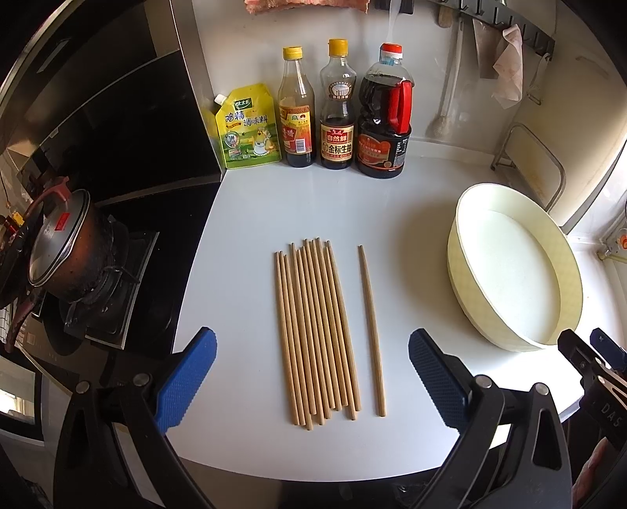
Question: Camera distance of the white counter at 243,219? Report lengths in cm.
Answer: 39.9

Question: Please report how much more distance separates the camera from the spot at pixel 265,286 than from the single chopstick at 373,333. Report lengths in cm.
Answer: 4.4

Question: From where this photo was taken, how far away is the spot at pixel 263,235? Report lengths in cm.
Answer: 37.7

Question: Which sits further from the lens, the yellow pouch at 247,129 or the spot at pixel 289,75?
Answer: yellow pouch at 247,129

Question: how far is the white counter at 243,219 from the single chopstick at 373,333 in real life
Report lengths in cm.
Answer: 27.9

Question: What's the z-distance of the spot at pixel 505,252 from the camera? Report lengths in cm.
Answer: 30.7

